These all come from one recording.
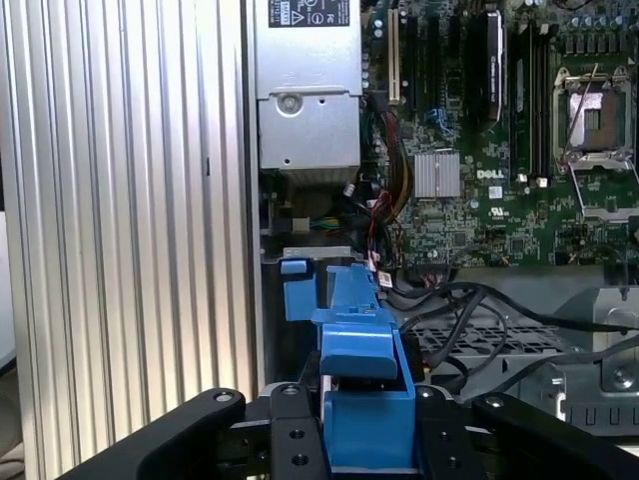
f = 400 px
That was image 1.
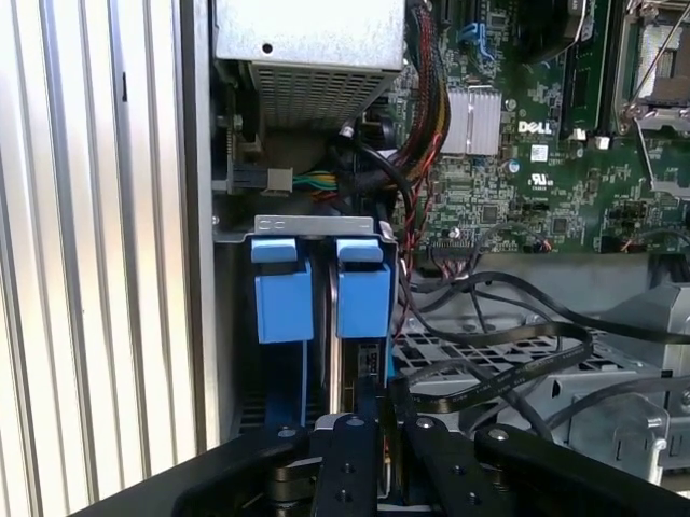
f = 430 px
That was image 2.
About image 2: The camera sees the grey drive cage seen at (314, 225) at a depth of 6.2in.
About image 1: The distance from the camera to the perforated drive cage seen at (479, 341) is 13.9in.
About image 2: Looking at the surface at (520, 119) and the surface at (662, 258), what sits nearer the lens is the surface at (520, 119).
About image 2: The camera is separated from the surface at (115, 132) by 10.9in.
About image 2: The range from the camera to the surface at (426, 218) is 12.0in.
